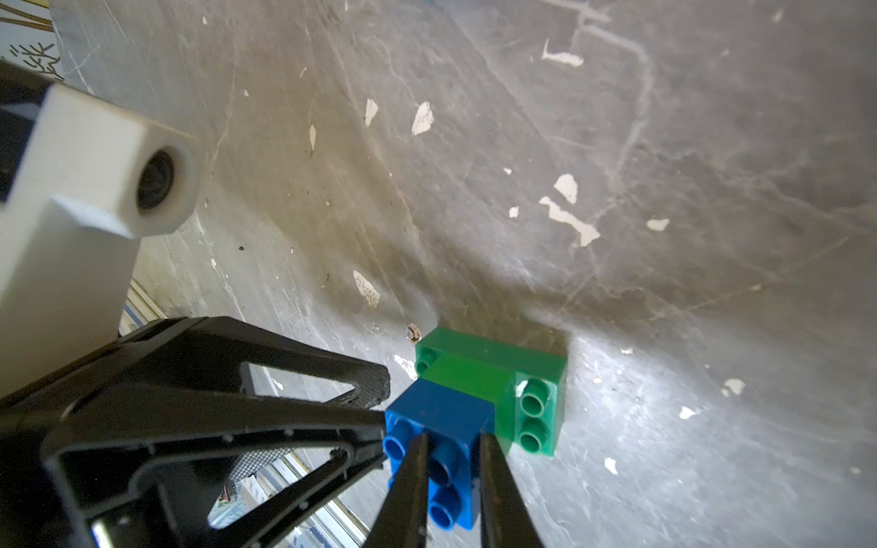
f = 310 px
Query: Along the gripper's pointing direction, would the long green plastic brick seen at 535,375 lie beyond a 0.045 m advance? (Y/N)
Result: N.
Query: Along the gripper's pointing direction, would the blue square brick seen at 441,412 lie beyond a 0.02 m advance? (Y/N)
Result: N.
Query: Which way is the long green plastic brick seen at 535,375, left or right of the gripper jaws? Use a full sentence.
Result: With respect to the fingers, the long green plastic brick seen at 535,375 is located on the right.
